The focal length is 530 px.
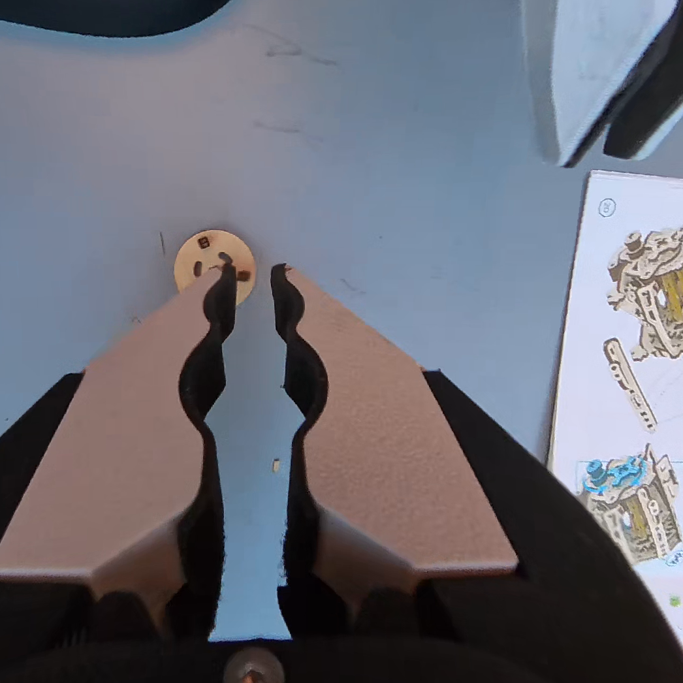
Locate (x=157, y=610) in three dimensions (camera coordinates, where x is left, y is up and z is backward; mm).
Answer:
(26, -37, -72)

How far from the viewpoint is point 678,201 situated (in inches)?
8.14

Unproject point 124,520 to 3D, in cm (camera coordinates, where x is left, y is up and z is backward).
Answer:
(2.9, -2.4, -6.7)

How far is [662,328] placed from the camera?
21.6 centimetres

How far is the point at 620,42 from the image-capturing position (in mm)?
86

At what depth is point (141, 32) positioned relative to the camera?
14.0cm

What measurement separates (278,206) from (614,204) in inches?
4.68

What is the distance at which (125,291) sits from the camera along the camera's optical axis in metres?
0.157

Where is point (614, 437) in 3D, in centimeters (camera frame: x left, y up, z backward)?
(-9.8, -3.5, -21.8)

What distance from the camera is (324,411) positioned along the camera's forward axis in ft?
0.290

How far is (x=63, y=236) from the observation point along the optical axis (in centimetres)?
14.8

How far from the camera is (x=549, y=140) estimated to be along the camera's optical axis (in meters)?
0.099

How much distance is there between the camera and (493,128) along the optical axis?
0.181m
